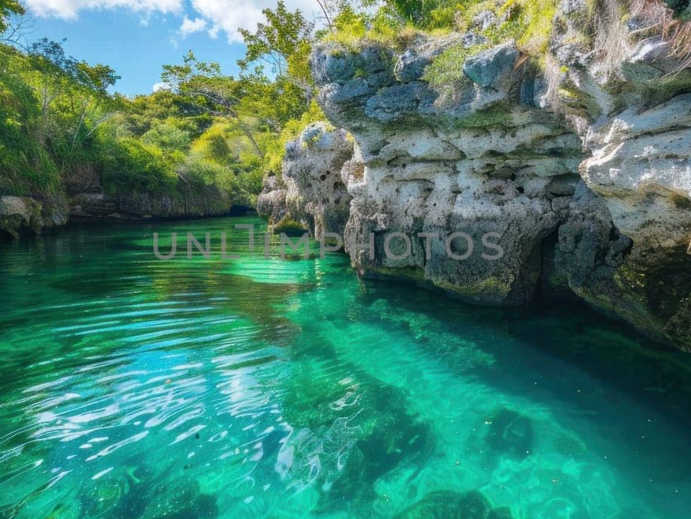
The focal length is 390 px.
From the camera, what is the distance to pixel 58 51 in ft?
53.3

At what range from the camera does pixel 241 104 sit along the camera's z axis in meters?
21.9

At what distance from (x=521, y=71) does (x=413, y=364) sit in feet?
15.0

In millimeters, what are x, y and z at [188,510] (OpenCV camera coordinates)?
(-1203, 1872, 2942)

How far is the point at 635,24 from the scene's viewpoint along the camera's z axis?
384 cm

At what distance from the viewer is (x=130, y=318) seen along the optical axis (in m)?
6.36

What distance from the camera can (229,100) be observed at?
21651mm

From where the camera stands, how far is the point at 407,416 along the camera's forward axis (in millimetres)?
4171

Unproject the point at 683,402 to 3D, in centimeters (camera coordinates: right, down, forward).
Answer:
(353, 149, 439)

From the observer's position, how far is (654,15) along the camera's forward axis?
12.2 ft

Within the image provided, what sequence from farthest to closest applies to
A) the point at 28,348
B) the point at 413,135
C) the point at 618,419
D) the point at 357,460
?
the point at 413,135 → the point at 28,348 → the point at 618,419 → the point at 357,460

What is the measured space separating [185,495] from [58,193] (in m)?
15.5

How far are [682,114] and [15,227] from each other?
52.1 ft

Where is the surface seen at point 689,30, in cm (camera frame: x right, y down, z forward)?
(301, -205, 352)

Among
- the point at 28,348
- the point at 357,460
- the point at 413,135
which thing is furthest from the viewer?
the point at 413,135

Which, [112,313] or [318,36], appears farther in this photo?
[318,36]

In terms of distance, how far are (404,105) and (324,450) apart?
5860mm

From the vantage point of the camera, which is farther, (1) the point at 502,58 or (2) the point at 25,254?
(2) the point at 25,254

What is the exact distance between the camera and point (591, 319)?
6.58 meters

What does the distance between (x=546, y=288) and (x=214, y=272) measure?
25.1 feet

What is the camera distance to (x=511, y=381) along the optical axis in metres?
4.89

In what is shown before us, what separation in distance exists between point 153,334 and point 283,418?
9.68ft

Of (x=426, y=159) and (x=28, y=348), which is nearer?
(x=28, y=348)
